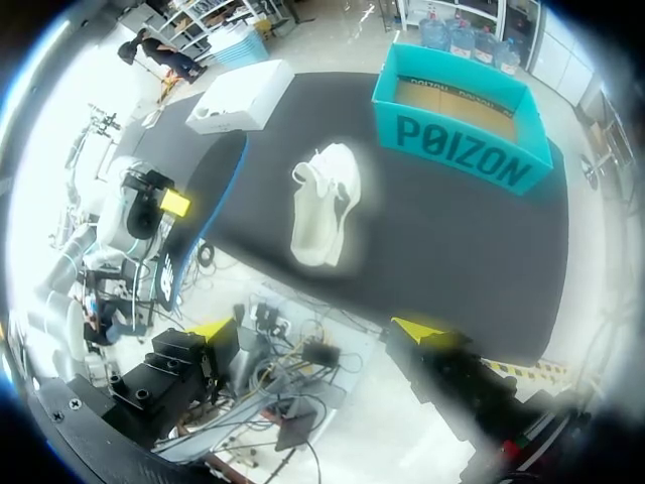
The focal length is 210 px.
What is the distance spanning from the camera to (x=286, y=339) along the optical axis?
113.0 cm

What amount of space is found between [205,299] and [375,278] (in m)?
1.553

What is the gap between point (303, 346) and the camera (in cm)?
108.9

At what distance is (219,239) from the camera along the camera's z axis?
58.6 cm

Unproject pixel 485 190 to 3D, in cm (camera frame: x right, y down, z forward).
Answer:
(39.7, -12.8, 36.9)

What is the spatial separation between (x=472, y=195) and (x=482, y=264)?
0.519 feet

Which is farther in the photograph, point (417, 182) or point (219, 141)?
point (417, 182)

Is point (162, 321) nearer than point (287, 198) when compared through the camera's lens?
No

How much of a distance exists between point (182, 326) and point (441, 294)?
2.028 meters

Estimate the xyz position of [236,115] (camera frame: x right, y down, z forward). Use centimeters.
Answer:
(-25.2, -41.0, 55.3)

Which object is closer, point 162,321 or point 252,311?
point 252,311

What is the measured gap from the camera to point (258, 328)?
1161 millimetres

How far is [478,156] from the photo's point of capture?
319mm

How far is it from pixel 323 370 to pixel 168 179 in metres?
1.130

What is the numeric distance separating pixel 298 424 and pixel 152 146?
175.9cm

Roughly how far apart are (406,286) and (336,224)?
194 millimetres

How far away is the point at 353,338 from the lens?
1.044 meters

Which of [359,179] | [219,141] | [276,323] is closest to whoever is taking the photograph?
[219,141]

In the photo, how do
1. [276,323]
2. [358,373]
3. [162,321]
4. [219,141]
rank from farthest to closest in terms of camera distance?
[162,321] → [276,323] → [358,373] → [219,141]

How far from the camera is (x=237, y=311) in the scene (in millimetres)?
1372

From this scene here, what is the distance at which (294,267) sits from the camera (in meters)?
0.492

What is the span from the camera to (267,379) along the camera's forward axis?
1.000 m

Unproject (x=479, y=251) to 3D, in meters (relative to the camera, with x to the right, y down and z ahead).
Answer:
(0.351, 0.015, 0.359)
